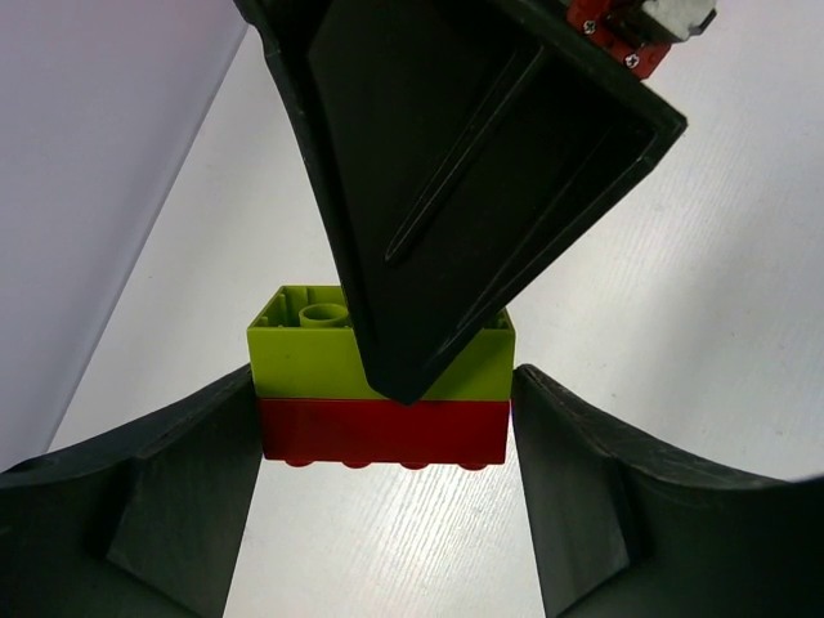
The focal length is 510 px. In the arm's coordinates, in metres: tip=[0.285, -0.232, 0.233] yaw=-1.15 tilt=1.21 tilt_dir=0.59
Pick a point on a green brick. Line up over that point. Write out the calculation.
Green brick: pixel (304, 357)
Where the gripper would land: (388, 374)
Gap right in the picture ≈ -0.007 m
Gap up in the picture ≈ 0.000 m
Picture right, in the arm's axes = (cos(yaw), sin(yaw)) = (cos(-1.15), sin(-1.15)) = (0.408, -0.913)
Picture up, in the arm's axes = (-sin(yaw), cos(yaw)) = (0.913, 0.408)
Move = gap right × picture right + gap up × picture up = -0.007 × (0.408, -0.913) + 0.000 × (0.913, 0.408) = (-0.003, 0.006) m
New position = tip + move = (0.285, -0.232) + (-0.003, 0.006) = (0.282, -0.226) m
Distance to move = √((-0.003)² + 0.006²) = 0.007 m
Lined up to begin with (within 0.02 m)? 0.007 < 0.02, so yes
